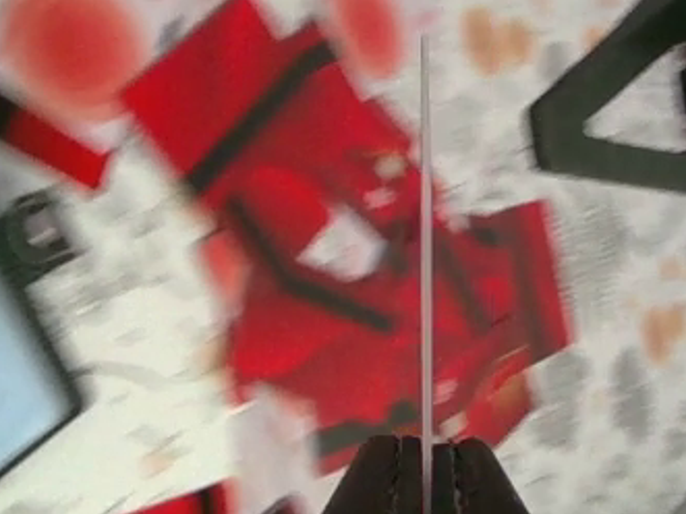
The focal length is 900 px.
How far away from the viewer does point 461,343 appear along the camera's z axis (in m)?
0.439

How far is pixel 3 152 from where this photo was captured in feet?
0.917

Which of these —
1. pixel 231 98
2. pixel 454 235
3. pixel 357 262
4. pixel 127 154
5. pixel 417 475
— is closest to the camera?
pixel 417 475

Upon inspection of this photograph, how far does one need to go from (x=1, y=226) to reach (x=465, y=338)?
0.779 feet

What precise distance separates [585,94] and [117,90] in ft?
0.597

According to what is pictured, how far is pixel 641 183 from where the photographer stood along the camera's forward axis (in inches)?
7.64

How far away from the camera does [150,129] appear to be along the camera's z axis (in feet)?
1.043

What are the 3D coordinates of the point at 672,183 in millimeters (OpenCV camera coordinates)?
(75, -17, 197)

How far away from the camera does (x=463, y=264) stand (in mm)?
446

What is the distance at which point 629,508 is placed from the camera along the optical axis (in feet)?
1.813

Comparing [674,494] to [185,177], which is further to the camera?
[674,494]

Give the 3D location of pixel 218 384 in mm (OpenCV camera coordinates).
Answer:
(-44, 45, 334)

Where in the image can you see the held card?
[423,245]

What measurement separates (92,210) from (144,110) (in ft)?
0.133

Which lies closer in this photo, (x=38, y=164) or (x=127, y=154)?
(x=38, y=164)

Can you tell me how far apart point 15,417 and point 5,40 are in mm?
114

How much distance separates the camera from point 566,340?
20.36 inches

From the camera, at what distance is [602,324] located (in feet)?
1.815
